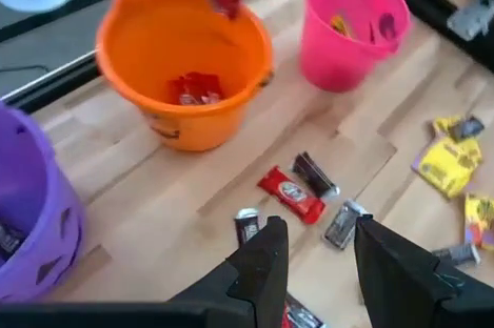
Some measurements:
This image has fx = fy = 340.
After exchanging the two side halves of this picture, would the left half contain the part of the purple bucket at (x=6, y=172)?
No.
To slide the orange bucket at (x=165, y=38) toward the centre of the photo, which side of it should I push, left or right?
Left.
